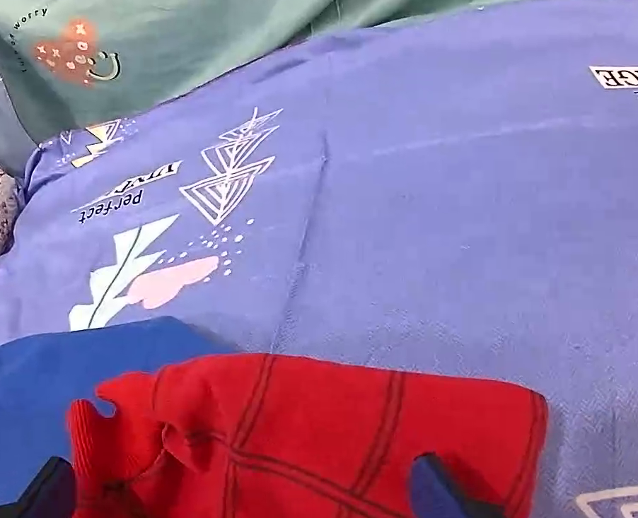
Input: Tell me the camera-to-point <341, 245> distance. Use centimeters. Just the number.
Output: 28.7
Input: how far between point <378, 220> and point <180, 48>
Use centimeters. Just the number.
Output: 49.8
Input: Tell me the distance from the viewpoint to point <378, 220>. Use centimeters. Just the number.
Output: 29.1
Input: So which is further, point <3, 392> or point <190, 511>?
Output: point <3, 392>
